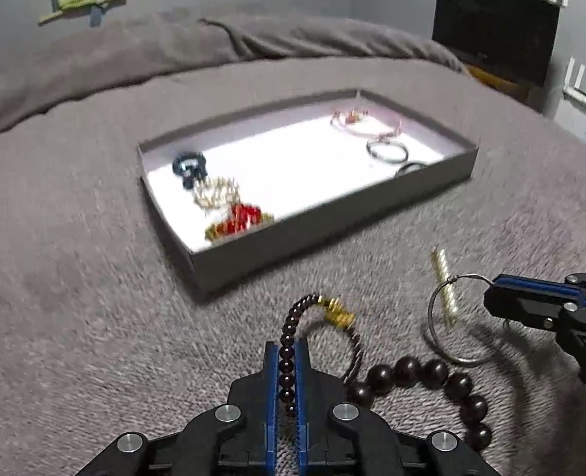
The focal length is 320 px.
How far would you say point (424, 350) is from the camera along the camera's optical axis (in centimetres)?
15.5

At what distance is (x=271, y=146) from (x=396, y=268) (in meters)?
0.197

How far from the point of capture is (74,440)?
106 mm

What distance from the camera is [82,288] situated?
18.7cm

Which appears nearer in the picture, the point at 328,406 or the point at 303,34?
the point at 328,406

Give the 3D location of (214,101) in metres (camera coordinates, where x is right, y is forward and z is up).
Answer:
(-0.119, 0.452, 0.214)

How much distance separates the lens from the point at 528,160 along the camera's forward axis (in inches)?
13.79

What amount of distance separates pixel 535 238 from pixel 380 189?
155mm

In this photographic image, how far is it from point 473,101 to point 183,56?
0.633 metres

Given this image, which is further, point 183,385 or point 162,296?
point 162,296

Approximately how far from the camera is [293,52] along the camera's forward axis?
0.693 meters

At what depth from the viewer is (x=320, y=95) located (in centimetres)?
37.0

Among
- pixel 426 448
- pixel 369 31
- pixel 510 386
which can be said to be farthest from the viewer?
pixel 369 31

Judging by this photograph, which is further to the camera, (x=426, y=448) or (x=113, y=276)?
(x=113, y=276)

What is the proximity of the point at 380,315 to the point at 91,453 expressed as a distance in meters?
0.173

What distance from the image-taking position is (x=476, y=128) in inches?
16.34

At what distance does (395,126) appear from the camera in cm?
36.8

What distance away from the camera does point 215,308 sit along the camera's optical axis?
0.179 metres

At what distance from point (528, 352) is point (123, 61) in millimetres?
823

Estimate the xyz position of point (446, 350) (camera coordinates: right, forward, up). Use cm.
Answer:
(8.5, 15.3, -6.0)

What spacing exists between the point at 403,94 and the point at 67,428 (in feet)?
2.067

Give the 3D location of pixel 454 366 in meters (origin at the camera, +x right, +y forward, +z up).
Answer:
(0.088, 0.145, -0.067)

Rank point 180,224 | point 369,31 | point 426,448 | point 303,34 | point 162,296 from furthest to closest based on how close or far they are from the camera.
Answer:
point 369,31
point 303,34
point 180,224
point 162,296
point 426,448
